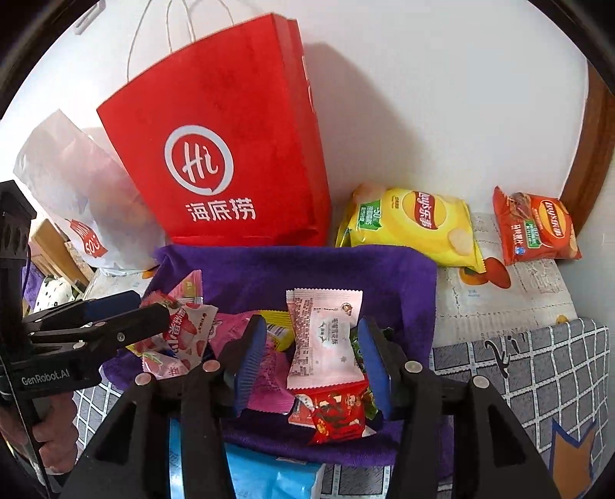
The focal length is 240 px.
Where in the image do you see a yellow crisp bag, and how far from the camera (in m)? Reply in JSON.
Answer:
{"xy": [411, 225], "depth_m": 0.260}

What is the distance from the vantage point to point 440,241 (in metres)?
0.249

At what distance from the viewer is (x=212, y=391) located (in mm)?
66

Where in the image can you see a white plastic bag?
(77, 192)

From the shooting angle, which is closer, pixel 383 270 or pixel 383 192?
pixel 383 270

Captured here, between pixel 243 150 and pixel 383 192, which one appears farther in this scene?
pixel 383 192

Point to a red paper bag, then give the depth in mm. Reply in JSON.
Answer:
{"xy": [230, 154], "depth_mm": 193}

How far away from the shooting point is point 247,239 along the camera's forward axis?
0.909 feet

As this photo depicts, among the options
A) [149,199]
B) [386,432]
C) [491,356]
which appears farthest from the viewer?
[149,199]

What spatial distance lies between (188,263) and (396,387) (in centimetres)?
31.2

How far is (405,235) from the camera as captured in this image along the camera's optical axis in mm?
255

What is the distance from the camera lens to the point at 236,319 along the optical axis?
0.638 feet

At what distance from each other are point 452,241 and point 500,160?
168 millimetres

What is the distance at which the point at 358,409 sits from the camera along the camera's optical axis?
0.142m

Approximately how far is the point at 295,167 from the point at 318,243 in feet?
0.330

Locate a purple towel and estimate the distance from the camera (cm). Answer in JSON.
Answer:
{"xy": [308, 269], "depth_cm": 27.3}

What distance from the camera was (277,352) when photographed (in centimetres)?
17.4

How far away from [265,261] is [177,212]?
0.133 m

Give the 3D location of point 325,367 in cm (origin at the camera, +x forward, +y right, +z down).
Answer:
(15.0, 0.9, 7.2)

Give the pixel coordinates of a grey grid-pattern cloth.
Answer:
(539, 369)

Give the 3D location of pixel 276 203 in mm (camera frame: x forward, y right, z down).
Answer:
(231, -37, -58)

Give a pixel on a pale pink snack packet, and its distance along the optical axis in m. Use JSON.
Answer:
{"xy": [326, 337], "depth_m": 0.160}

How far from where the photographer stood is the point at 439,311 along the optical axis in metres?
0.225
